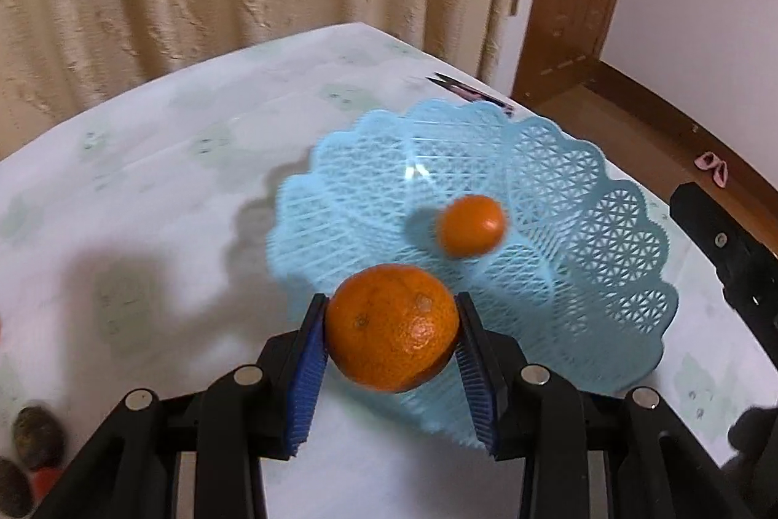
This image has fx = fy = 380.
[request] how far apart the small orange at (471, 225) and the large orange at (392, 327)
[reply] Close to 11.0cm.
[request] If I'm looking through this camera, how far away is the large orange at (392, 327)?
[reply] 9.4cm.
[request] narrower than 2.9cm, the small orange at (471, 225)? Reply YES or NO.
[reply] NO
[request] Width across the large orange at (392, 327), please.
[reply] 3.7cm
